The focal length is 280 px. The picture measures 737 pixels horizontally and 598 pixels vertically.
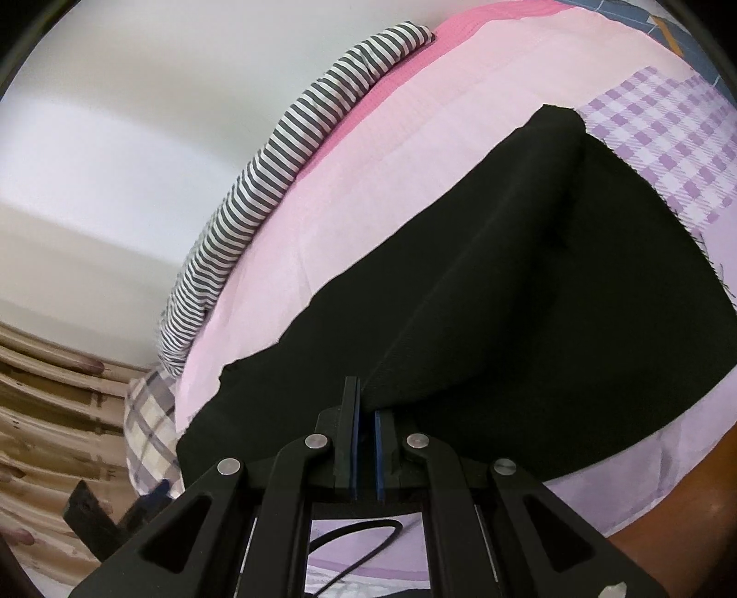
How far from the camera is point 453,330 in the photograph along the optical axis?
12.7 centimetres

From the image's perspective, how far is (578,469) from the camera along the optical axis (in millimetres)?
99

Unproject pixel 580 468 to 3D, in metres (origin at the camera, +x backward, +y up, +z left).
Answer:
(-0.098, -0.081, -0.111)

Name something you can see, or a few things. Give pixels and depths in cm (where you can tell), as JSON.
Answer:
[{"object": "plaid pillow", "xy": [146, 423], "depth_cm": 67.0}, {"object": "pants", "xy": [529, 284]}]

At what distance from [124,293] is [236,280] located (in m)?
0.541

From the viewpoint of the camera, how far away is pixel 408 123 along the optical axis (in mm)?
270

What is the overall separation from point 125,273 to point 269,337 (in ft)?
2.141

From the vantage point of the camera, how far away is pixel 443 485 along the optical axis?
0.057 metres

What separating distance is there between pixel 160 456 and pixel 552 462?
0.962 meters

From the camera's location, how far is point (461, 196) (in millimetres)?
185

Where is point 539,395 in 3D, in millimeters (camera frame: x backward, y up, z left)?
(-120, -43, -88)

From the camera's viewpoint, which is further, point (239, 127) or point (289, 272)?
point (239, 127)

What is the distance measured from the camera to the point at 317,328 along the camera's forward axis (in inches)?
9.98

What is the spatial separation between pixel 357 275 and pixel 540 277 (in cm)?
14.8

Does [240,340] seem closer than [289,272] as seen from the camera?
No

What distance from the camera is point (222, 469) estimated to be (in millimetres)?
62

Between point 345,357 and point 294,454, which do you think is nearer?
point 294,454

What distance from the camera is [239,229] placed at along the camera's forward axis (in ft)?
1.488
